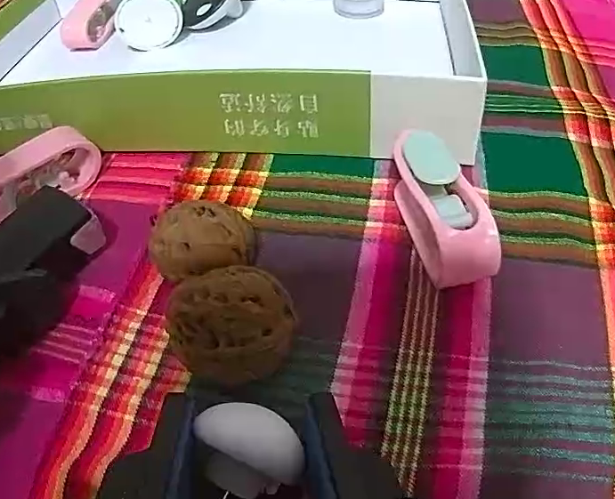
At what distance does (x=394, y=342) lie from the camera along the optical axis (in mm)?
142

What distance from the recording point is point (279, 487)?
0.117 metres

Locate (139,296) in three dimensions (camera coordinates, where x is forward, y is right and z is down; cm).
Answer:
(15.6, -5.0, 1.4)

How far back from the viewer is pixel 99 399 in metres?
0.133

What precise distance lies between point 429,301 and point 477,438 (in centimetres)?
4.2

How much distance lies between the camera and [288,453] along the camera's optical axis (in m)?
0.106

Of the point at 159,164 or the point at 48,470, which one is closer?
the point at 48,470

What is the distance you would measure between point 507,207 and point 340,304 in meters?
0.067

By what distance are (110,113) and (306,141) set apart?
72mm

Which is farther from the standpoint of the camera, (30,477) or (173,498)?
(30,477)

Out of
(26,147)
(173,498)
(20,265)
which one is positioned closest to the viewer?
(173,498)

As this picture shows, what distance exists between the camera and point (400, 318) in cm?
14.7

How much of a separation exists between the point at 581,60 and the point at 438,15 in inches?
3.09

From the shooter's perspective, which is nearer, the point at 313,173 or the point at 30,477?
the point at 30,477

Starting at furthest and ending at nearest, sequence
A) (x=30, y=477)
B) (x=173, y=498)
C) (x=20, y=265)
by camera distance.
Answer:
(x=20, y=265) > (x=30, y=477) > (x=173, y=498)

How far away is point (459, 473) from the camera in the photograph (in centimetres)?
11.6

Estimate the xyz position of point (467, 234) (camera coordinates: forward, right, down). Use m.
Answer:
(0.140, 0.042, -0.004)

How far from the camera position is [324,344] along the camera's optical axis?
143 mm

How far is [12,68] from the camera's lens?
266 millimetres

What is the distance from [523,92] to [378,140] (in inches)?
3.26

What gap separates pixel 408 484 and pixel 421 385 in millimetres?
27

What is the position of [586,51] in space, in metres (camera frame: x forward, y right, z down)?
(0.245, 0.146, -0.102)

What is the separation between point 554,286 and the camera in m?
0.150
